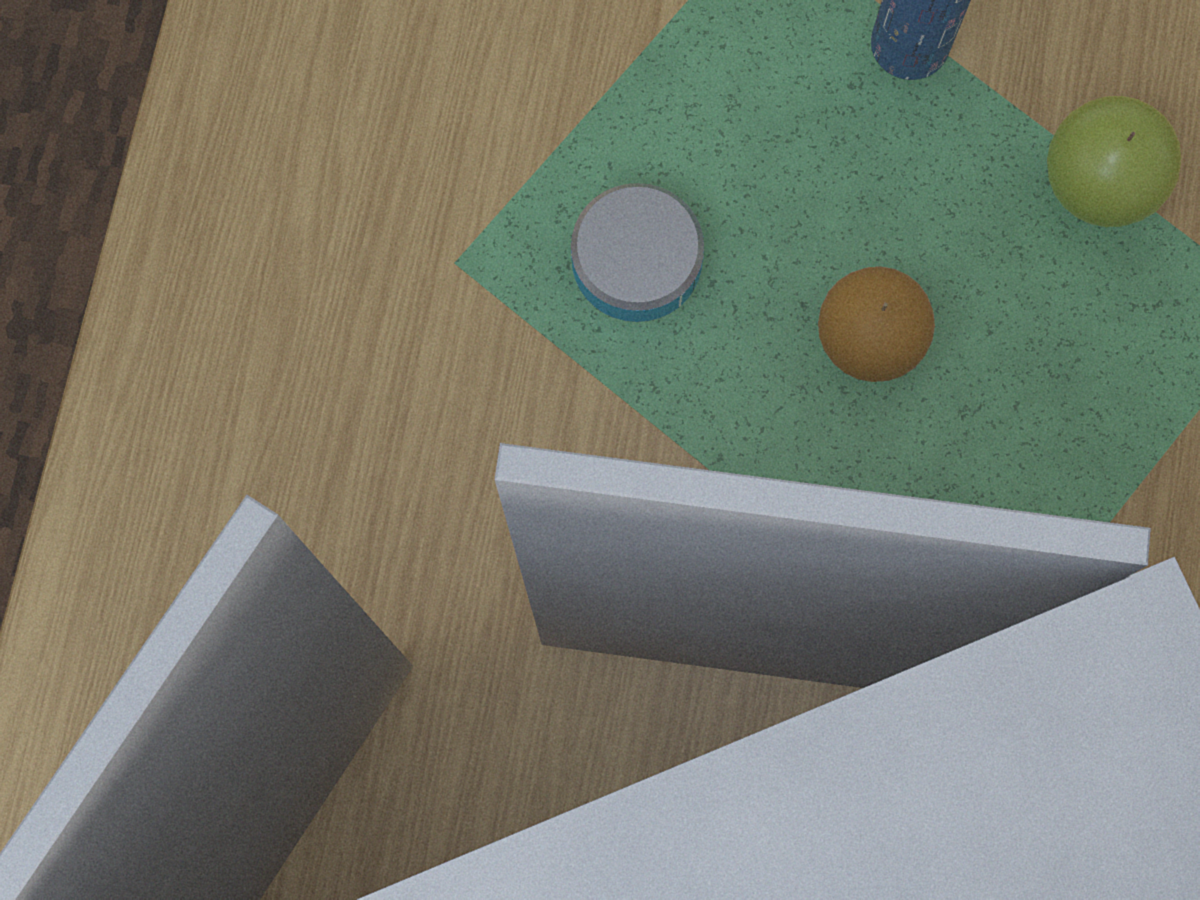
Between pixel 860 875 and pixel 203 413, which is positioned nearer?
pixel 860 875

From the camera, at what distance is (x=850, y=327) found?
121.1cm

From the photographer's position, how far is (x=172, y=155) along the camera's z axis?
1.304 meters

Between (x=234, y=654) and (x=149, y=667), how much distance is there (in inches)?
2.98

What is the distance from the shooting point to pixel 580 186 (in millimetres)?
1297

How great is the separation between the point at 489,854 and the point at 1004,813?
0.184 metres

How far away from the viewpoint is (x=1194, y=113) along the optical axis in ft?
4.288

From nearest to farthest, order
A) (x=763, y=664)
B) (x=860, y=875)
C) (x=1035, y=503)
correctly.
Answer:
(x=860, y=875)
(x=763, y=664)
(x=1035, y=503)

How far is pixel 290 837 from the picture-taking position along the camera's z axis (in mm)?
1168

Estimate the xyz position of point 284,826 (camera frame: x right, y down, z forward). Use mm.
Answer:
(-181, 216, 1127)

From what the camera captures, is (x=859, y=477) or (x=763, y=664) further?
(x=859, y=477)

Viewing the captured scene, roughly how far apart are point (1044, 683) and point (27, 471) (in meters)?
1.480

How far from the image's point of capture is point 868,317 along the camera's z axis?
1.208 m

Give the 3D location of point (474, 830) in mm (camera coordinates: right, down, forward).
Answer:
(-77, 234, 1208)

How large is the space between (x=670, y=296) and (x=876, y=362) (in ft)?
0.448

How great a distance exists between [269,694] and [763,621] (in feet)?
0.841

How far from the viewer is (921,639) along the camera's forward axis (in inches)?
38.68

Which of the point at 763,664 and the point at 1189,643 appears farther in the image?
the point at 763,664

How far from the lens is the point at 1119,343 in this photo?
50.07 inches

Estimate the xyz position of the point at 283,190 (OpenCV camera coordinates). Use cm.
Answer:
(-20.9, -17.1, 129.8)

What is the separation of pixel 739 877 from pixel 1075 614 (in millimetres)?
155

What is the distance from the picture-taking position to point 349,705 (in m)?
1.096

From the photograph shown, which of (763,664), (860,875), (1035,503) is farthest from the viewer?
(1035,503)
